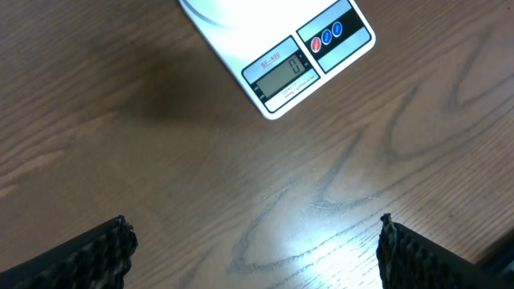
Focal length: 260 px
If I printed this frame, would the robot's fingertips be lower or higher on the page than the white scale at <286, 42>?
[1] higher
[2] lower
[2]
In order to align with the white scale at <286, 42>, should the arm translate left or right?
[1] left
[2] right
[2]
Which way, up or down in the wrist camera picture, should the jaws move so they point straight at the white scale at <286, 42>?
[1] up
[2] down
[1]
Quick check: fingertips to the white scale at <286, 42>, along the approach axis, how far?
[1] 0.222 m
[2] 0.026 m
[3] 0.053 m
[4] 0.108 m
[1]
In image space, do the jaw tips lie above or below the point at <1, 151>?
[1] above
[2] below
[2]
